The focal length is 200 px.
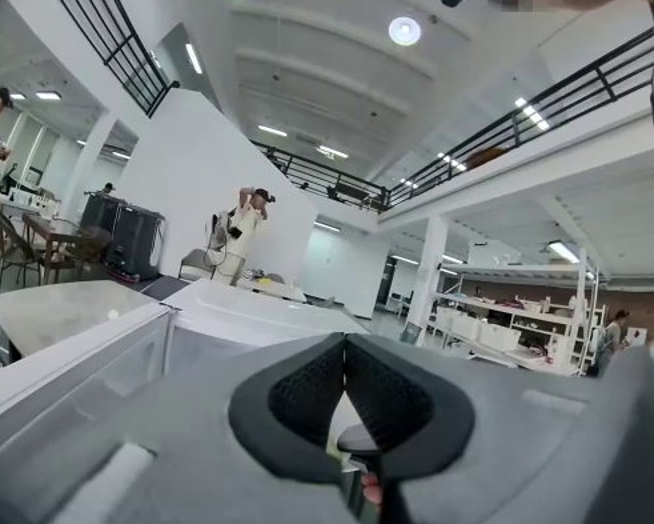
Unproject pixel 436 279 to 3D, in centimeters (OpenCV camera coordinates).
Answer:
(163.2, 29.0, 277.0)

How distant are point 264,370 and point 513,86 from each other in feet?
17.673

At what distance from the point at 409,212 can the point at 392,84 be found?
3.136 m

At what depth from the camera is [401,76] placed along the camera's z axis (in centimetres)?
317.3

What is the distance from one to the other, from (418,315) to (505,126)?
3079mm

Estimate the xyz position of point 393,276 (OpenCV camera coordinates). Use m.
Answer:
(1.808, 0.423, 5.306)

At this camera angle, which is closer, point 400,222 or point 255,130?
point 400,222

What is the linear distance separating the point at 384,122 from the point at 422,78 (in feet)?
5.175

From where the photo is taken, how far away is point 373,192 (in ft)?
16.377

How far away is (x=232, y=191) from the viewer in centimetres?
306.0

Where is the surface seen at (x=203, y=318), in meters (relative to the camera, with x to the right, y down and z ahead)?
(-0.200, 0.093, 0.302)

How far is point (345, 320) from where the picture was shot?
1.790 ft

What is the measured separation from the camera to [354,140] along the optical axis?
5.473 meters

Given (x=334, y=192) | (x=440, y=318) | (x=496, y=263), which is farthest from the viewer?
(x=334, y=192)

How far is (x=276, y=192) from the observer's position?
323.8 cm

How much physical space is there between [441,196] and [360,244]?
301.1 cm

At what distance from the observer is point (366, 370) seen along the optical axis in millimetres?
92

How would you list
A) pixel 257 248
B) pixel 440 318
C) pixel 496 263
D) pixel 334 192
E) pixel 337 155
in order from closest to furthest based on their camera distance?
pixel 496 263, pixel 440 318, pixel 257 248, pixel 334 192, pixel 337 155

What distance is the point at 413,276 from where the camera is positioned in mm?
5285

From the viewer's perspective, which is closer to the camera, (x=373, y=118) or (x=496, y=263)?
(x=496, y=263)

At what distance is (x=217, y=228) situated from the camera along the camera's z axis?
6.132 feet

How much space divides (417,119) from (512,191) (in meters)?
3.679

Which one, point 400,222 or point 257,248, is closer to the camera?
point 257,248
